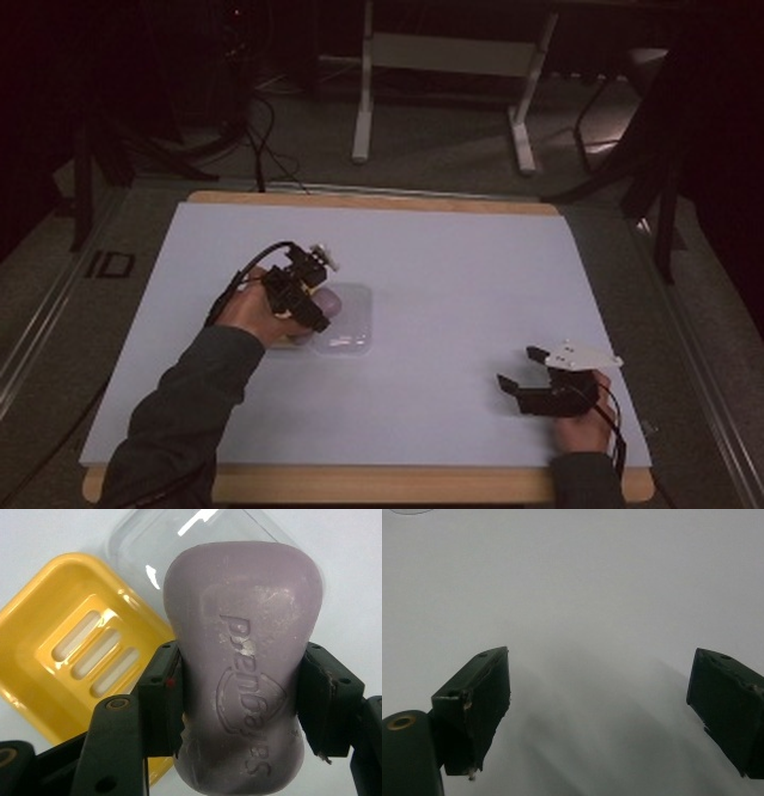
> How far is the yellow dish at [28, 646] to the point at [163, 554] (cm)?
10.6 cm
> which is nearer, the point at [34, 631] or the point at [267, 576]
the point at [267, 576]
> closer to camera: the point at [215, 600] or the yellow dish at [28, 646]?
the point at [215, 600]
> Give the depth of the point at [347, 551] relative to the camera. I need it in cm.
17.4 cm
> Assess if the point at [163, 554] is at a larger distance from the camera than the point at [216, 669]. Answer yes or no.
yes
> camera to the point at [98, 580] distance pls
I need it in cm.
15.8 cm
